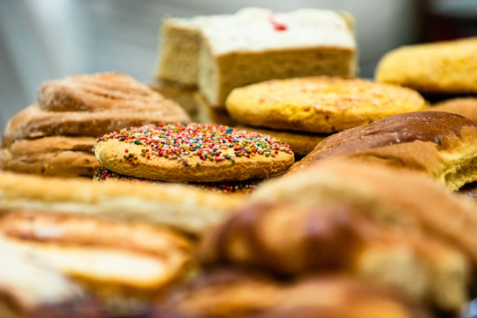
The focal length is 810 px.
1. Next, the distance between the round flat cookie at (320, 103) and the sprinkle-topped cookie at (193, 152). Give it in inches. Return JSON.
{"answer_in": 3.7}
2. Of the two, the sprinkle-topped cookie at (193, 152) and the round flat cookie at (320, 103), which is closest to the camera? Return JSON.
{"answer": "sprinkle-topped cookie"}
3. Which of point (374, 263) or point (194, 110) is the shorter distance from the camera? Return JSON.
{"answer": "point (374, 263)"}
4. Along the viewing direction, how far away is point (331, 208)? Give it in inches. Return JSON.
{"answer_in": 10.2}
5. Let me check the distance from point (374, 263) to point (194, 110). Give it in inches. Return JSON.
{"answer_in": 13.1}
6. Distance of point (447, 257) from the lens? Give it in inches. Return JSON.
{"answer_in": 10.0}
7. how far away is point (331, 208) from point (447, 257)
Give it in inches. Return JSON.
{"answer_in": 1.5}
